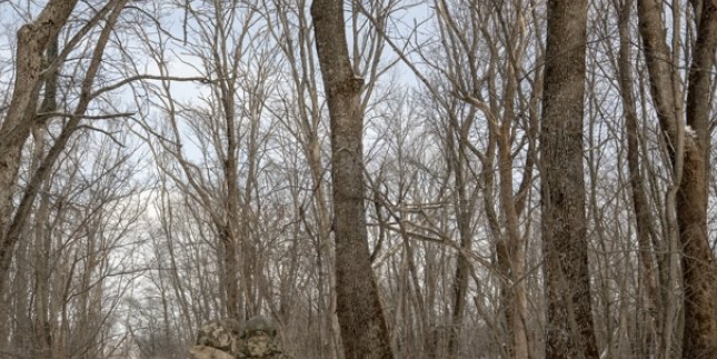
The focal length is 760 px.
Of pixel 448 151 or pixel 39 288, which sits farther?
pixel 448 151

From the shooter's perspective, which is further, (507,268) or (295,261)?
(295,261)

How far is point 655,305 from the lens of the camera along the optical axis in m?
12.9

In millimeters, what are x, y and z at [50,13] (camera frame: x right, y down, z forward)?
(-2630, -1420, 6275)

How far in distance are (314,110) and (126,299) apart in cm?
1497

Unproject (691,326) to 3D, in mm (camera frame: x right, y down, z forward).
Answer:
(4682, 2124, 11540)

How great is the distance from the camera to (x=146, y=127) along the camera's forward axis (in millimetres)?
7009

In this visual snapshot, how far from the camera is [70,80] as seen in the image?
28.8 feet

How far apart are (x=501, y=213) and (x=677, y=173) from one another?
5.06 metres

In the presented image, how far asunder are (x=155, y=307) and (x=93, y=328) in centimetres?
4217

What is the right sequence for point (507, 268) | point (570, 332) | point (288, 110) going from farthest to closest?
point (288, 110) → point (507, 268) → point (570, 332)

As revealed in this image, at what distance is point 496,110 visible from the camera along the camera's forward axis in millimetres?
15311

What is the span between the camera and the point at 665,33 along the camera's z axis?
13447 mm

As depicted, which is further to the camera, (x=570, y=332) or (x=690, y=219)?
(x=690, y=219)

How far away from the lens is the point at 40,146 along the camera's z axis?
11.9m

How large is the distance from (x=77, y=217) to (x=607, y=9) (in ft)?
35.7

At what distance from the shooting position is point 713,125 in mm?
13562

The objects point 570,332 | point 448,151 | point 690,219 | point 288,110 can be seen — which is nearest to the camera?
point 570,332

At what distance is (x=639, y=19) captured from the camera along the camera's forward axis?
11801mm

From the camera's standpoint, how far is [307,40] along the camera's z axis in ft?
61.3

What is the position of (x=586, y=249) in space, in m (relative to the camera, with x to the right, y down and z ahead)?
(2.17, 0.70, 7.74)

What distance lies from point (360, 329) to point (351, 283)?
739 mm

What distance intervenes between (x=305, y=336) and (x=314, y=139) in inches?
389
